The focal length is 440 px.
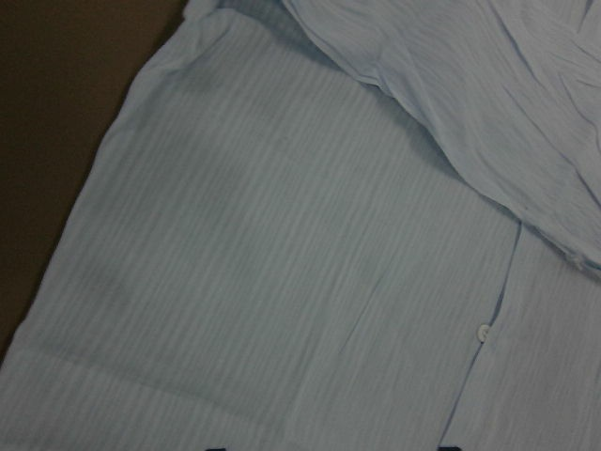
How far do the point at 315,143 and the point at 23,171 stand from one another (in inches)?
6.20

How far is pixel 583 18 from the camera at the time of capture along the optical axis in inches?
14.10

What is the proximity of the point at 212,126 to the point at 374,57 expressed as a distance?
11.8cm

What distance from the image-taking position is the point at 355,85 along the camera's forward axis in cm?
28.0

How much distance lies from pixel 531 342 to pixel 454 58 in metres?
0.214

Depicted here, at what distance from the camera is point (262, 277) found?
25.5 centimetres

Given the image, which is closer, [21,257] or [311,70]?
[21,257]

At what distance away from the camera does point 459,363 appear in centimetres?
30.0

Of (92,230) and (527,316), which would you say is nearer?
(92,230)

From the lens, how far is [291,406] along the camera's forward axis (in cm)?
25.7

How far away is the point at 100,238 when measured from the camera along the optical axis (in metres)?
0.225

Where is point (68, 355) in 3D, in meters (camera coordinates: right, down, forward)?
(-0.117, 0.064, 0.219)

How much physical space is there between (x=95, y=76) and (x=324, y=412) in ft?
0.748

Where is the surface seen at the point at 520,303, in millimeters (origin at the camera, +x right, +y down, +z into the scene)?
(161, 55, 320)

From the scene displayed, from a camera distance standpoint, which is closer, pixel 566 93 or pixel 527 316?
pixel 527 316

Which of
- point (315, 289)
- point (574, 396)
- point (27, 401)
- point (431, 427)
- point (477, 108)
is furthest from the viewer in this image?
point (574, 396)

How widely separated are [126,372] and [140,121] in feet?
0.436

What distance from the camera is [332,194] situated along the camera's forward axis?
10.72 inches

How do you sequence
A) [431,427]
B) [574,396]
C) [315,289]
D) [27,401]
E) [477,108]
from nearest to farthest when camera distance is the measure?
[27,401] < [315,289] < [431,427] < [477,108] < [574,396]

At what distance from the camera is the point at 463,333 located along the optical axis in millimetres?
302

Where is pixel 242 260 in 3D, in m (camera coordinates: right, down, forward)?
(-0.034, 0.019, 0.251)

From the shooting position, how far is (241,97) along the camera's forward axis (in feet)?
0.833

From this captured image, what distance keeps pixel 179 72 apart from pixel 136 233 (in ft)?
0.300
